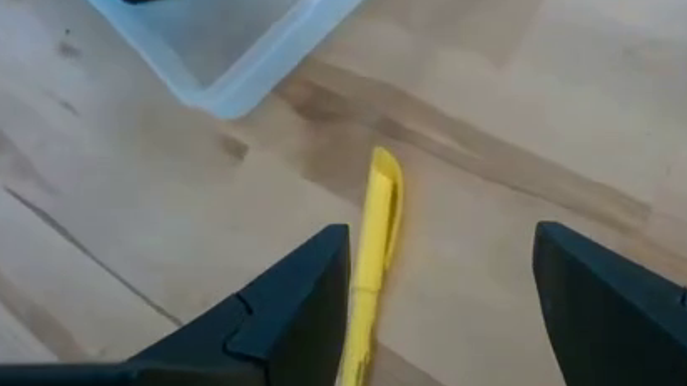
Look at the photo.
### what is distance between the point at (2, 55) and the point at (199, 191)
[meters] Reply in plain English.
Straight line: 0.191 m.

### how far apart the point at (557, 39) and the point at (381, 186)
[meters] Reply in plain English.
It's about 0.107 m.

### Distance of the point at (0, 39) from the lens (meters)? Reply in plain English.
Around 0.373 m.

